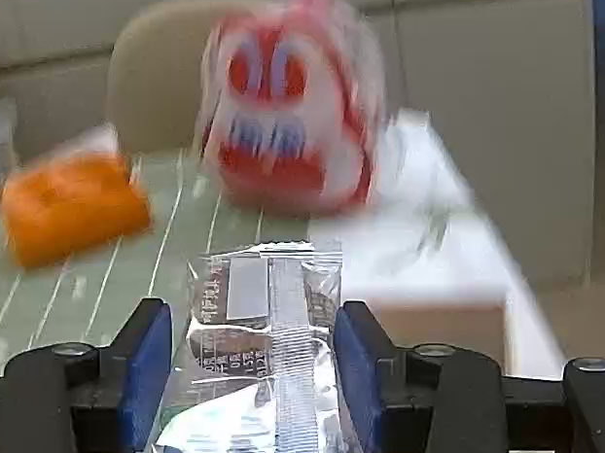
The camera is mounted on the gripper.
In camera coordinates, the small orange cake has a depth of 73 cm.
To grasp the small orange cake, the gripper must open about 10 cm.
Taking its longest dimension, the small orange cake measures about 14 cm.
